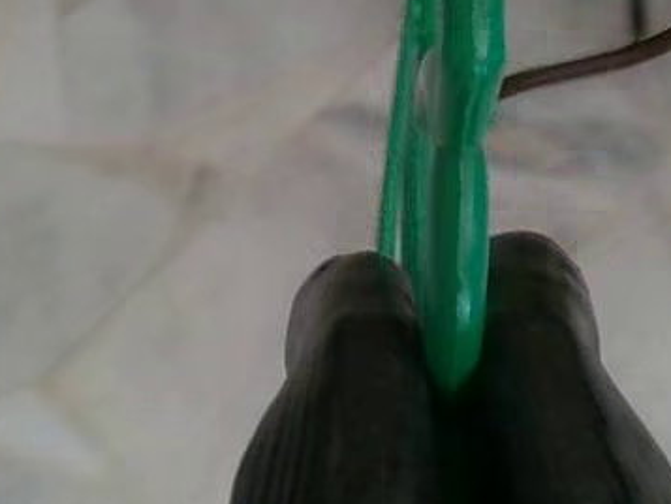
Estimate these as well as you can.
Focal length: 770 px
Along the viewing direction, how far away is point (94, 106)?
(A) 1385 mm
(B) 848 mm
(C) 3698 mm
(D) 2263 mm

B

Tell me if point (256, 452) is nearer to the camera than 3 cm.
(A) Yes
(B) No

B

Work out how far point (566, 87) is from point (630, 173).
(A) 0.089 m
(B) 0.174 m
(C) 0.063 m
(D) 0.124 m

D

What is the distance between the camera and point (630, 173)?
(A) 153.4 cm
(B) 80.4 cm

B

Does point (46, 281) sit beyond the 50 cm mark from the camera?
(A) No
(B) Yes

B

